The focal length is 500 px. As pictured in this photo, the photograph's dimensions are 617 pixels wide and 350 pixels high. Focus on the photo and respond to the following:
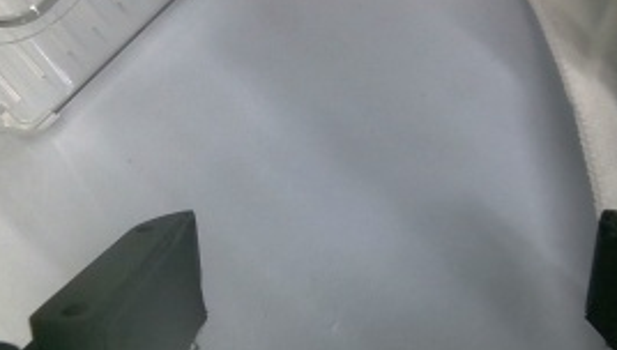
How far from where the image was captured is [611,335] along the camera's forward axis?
83mm

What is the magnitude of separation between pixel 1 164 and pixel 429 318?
0.14 m

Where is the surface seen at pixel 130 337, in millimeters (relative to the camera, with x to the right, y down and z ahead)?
(-25, 23, 71)

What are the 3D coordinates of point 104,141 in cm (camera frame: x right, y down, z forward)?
(-6.1, -1.0, 15.7)

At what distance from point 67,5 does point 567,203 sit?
156 millimetres

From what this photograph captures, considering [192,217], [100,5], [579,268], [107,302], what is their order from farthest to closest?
1. [100,5]
2. [579,268]
3. [192,217]
4. [107,302]

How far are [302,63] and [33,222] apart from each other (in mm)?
96

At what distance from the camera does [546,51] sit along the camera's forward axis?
5.32 inches

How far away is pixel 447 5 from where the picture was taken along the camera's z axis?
139 millimetres

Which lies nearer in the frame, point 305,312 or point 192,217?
point 192,217

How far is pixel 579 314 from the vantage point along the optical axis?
132 mm

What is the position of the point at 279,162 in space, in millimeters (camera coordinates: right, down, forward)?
(-8, -4, 147)

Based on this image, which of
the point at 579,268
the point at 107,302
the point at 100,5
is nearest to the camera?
the point at 107,302

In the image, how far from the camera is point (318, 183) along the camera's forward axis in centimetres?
14.5

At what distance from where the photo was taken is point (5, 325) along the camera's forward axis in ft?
0.53

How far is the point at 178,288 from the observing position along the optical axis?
0.09 meters

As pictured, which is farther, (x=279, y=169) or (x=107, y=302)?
(x=279, y=169)

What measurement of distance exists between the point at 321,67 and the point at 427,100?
3.1 centimetres

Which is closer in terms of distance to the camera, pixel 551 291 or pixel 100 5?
pixel 551 291

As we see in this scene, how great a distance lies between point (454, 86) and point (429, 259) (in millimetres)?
49

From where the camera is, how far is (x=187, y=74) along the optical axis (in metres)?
0.15

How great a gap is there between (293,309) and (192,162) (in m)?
0.05

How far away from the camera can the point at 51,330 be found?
0.212ft
